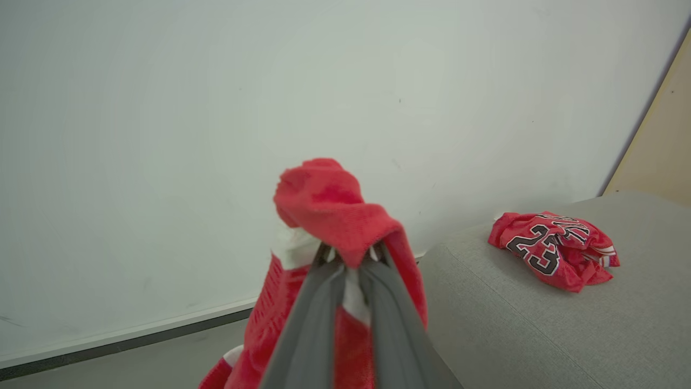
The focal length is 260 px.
> The red garment seen at (564, 249) is the target. Does the cloth seen at (327, 215) need to go farther from the camera or closer to it to reach it? Answer with one word.
farther
> which way does the red garment seen at (564, 249) need to move to get to the cloth seen at (327, 215)? left or right?
left
> Is the red garment seen at (564, 249) skinnier than 170 millimeters? Yes or no?
yes
